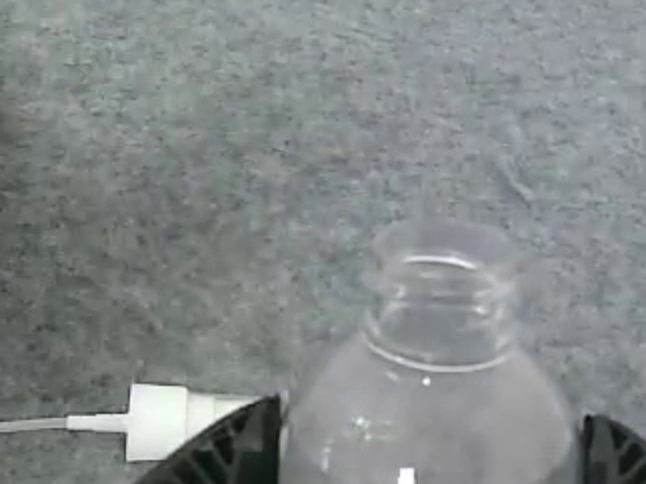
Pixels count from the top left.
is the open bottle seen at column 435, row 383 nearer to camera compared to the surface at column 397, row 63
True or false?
true
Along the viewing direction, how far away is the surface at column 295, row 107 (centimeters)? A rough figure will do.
The distance between the lens and the surface at column 295, row 107 is 38 cm.
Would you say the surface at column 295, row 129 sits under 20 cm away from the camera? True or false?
false
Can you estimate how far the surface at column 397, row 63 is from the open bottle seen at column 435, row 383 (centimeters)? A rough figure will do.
The 3D distance between the open bottle seen at column 435, row 383 and the surface at column 397, row 63 comes to 29 cm.
